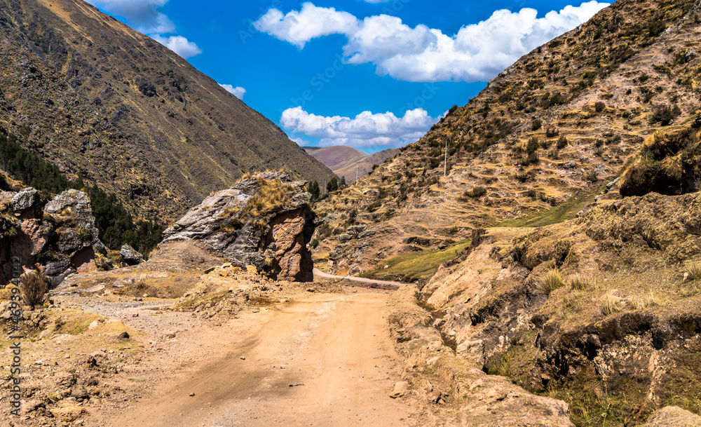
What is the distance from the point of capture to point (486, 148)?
54312 millimetres

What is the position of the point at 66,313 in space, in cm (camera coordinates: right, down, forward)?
(-808, 284, 1030)

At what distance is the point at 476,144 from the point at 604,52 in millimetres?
23622

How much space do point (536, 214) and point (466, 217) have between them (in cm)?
812

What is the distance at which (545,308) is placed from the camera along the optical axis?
7.43 meters

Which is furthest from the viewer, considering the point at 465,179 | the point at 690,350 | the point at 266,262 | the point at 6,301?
the point at 465,179

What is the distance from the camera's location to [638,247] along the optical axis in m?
7.15

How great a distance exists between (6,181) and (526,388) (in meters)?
38.0

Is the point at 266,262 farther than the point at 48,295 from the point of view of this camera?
Yes

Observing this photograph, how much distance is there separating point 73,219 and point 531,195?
43872mm

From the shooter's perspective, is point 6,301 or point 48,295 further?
point 48,295

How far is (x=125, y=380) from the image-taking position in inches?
282

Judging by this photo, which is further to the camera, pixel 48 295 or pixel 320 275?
pixel 320 275

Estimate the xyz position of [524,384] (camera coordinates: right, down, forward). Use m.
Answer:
(3.11, 3.05, 6.45)

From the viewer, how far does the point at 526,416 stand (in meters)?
5.24

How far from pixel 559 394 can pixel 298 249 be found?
1993 cm

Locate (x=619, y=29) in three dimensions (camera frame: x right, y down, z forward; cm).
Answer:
(4340, -2976, 5831)

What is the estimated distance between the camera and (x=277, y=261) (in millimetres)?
23375

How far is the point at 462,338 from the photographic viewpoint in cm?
969

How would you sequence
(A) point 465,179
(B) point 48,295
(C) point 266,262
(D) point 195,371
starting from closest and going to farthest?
(D) point 195,371
(B) point 48,295
(C) point 266,262
(A) point 465,179

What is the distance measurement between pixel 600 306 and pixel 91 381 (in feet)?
29.8

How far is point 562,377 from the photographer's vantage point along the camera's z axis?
5848 millimetres

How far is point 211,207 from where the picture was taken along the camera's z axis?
22.4m
